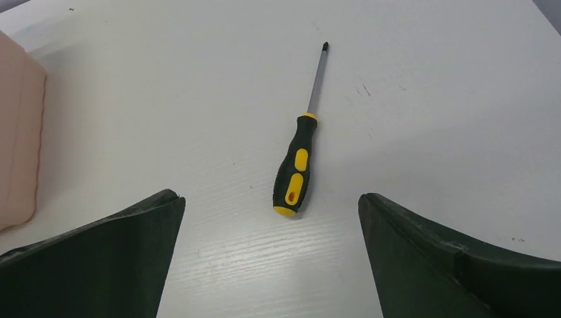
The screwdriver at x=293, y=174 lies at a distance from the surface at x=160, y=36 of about 29 centimetres.
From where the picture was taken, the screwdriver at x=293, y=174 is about 27 centimetres away.
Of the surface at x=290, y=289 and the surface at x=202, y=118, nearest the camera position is the surface at x=290, y=289.
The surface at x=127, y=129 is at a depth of 37 centimetres.
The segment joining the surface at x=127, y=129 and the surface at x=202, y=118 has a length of 10 centimetres.
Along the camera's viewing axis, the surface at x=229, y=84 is 36 centimetres out.
